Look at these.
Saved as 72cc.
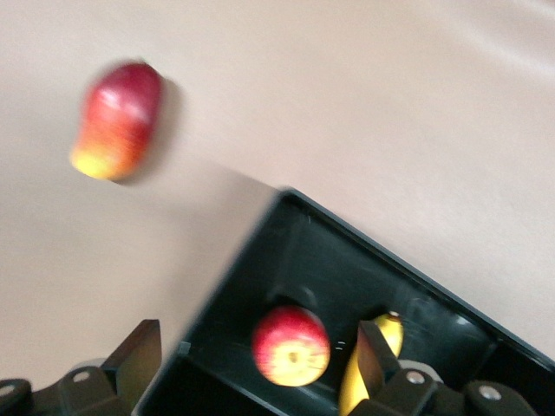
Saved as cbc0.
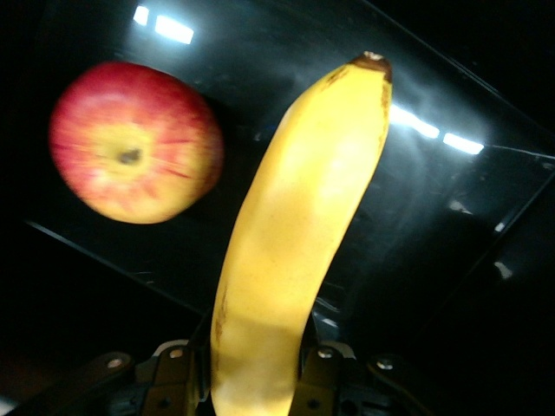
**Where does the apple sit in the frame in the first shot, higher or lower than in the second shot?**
lower

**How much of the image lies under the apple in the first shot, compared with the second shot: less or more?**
less

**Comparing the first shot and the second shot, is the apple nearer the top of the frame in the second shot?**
yes

